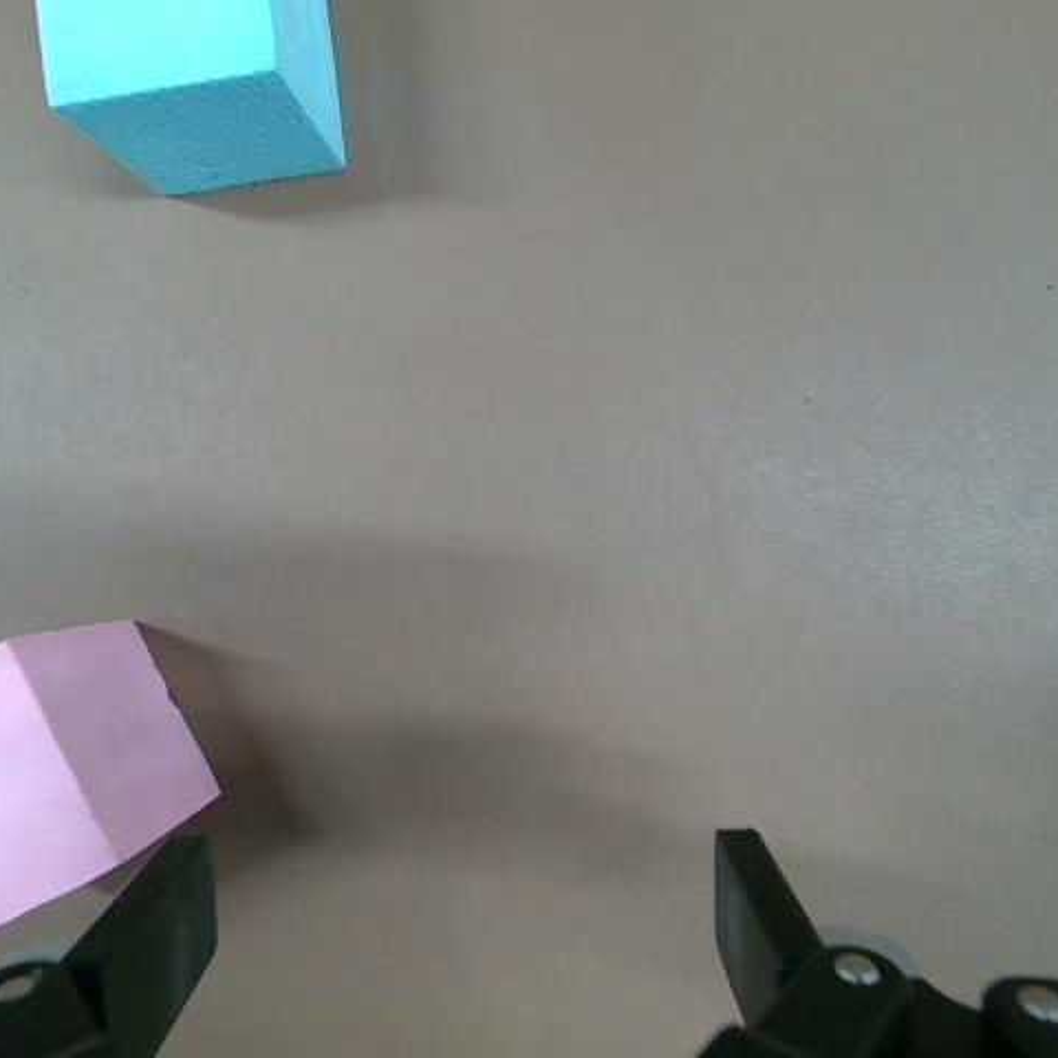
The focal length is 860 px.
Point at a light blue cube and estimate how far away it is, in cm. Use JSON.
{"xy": [206, 93], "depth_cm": 21.0}
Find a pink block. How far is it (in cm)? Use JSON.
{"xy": [12, 781], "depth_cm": 20.5}
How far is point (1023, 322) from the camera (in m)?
0.24
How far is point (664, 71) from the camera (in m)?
0.25
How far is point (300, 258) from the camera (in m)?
0.26
